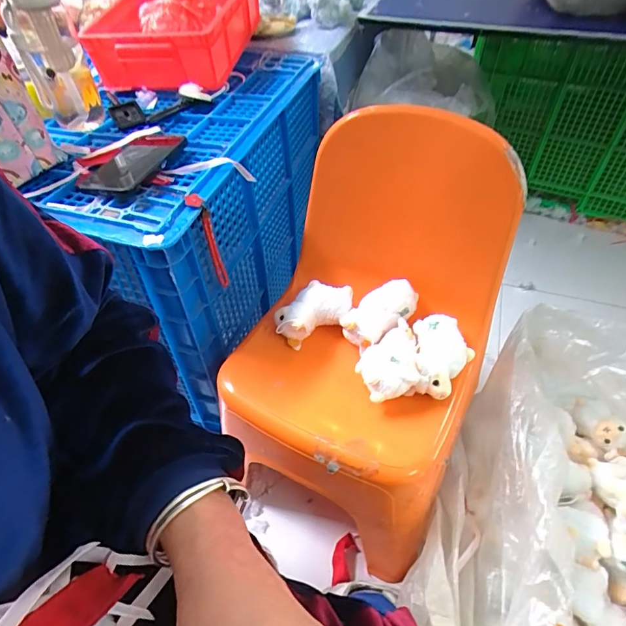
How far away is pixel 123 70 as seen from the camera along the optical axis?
0.746m

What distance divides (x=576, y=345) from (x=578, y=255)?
0.656 metres

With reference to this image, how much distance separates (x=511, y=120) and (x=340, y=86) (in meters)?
0.875

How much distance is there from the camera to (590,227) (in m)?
1.322

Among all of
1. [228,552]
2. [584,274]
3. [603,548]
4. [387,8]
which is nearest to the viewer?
[228,552]

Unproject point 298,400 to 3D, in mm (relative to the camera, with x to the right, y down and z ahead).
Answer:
(-21, 121, 587)

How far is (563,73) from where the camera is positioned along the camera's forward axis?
1186 millimetres

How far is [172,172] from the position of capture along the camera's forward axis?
0.580 meters

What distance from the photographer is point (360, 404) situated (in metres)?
0.583

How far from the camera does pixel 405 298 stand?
0.623 metres

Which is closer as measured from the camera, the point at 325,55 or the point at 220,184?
the point at 220,184

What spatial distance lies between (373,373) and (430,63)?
2.889 feet

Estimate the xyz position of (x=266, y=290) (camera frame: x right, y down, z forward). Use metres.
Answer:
(-0.095, -0.045, 0.867)

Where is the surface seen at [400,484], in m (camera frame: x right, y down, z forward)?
(0.104, 0.203, 0.509)

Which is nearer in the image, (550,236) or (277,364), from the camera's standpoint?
(277,364)

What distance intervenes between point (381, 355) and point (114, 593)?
0.390m

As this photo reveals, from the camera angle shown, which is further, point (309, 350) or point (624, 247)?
point (624, 247)

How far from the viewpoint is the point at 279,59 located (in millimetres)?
829

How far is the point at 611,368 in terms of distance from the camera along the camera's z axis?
60.4cm

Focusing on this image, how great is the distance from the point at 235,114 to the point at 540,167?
3.592 ft

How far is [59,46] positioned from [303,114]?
38.9 cm

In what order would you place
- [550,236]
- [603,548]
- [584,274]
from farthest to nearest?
[550,236]
[584,274]
[603,548]

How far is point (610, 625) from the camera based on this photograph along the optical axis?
0.584 m
